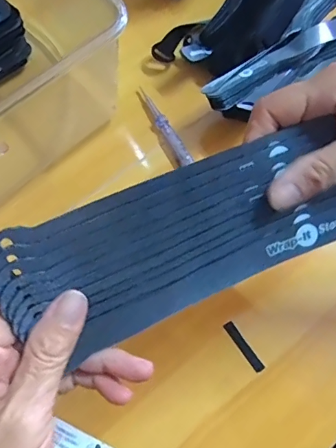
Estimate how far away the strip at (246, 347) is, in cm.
38.6
